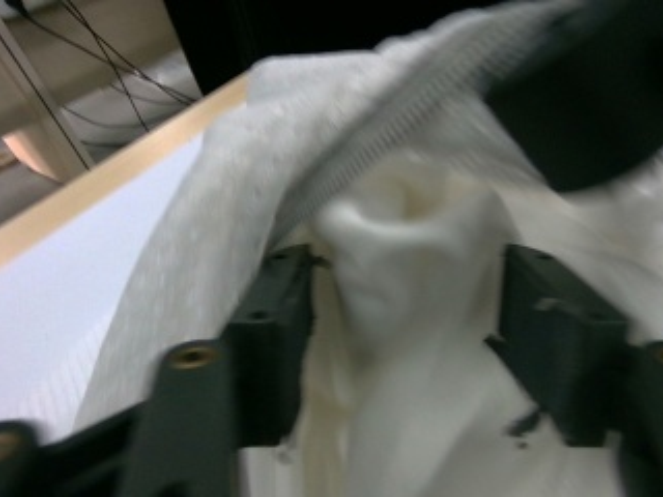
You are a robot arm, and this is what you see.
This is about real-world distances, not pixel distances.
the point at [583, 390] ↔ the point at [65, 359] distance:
283 mm
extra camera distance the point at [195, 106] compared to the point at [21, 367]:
227 mm
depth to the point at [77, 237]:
351 mm
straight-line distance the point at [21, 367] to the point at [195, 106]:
319 mm
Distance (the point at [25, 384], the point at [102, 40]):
1380 mm
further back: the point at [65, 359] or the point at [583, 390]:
The point at [65, 359]
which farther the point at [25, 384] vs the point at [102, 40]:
The point at [102, 40]
